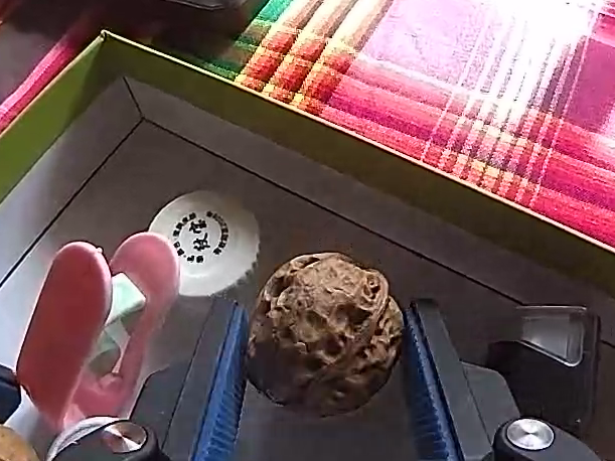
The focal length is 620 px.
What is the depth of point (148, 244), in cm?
12.2
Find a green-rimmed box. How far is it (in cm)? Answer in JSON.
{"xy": [133, 127], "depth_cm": 17.6}
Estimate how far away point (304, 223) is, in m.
0.153
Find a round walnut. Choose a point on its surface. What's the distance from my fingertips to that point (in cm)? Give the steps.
Where the fingertips would meet: at (321, 334), depth ≈ 12.9 cm
Round walnut: at (323, 335), depth ≈ 10.4 cm
Ahead = object depth − fingertip depth = 10.4 − 12.9 = -2.5 cm
Right of the fingertips ≈ 0.0 cm
Down from the fingertips ≈ -0.7 cm
Straight-line distance = √(ahead² + right² + down²) = √((-2.5)² + 0.0² + (-0.7)²) = 2.6 cm
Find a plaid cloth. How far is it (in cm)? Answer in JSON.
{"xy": [575, 17], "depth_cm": 18.9}
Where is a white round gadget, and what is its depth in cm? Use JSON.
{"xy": [211, 232], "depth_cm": 13.4}
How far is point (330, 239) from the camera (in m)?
0.150
